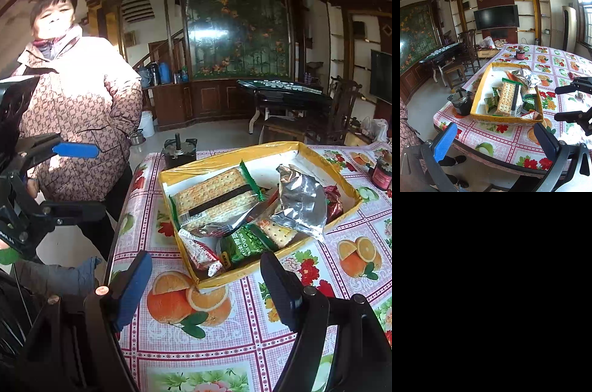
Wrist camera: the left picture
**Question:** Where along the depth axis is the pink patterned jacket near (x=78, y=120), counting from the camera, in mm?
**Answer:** It's roughly 424mm from the lens.

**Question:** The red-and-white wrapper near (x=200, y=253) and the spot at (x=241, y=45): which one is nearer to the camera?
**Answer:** Looks like the red-and-white wrapper near (x=200, y=253).

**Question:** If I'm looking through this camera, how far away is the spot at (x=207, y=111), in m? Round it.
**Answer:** Depth: 2.74m.

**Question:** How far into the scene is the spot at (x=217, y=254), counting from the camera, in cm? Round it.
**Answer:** Roughly 21cm from the viewpoint.

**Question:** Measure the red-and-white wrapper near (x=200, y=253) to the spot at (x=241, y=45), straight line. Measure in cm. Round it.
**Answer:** Somewhere around 321cm.

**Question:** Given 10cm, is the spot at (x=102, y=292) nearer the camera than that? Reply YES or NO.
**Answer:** YES.

